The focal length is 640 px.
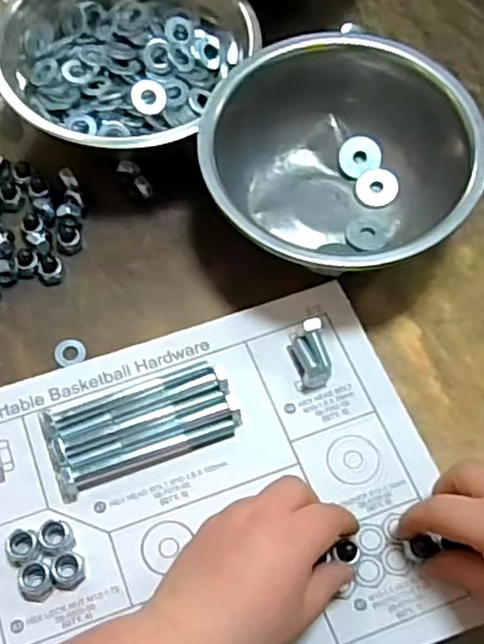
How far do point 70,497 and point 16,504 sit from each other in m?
0.032

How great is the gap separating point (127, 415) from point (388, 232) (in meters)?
0.222

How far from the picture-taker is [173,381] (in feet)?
1.279

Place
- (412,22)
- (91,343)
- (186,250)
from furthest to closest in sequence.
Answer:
(412,22) → (186,250) → (91,343)

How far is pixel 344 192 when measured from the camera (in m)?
0.484

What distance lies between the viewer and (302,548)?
287 mm

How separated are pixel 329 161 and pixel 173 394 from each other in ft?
0.719

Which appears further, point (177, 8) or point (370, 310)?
point (177, 8)

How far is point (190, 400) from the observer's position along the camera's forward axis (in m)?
0.383

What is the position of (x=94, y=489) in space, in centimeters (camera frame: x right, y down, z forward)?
(-8.6, 9.8, 35.9)

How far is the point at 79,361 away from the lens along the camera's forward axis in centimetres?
40.5

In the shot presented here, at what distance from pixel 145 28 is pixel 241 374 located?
0.925 ft

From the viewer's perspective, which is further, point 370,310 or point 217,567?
point 370,310

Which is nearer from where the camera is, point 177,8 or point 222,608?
point 222,608

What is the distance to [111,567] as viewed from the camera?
13.31 inches

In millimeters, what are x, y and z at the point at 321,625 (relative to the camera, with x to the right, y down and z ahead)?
(43, 164, 330)

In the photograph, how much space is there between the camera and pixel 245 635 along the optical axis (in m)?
0.262

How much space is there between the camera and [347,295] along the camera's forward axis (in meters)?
0.434

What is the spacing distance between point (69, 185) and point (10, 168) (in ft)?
0.157

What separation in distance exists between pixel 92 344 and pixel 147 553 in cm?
14.2

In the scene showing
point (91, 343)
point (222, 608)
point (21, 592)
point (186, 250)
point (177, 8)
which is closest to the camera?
point (222, 608)

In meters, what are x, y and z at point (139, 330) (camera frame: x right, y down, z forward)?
(-0.068, 0.006, 0.420)

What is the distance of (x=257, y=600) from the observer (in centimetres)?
26.9
